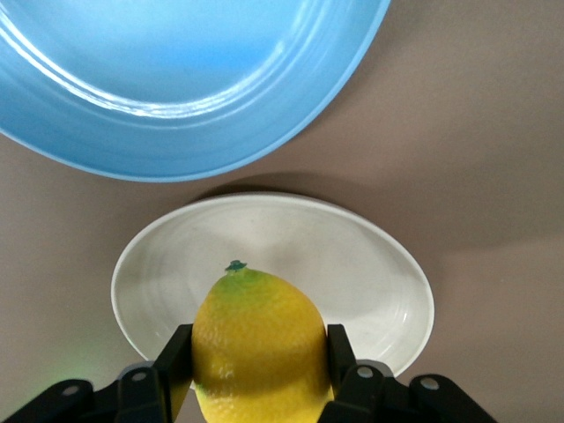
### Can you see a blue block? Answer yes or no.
no

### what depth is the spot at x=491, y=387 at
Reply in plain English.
Measured from the camera, the spot at x=491, y=387 is 0.266 m away.

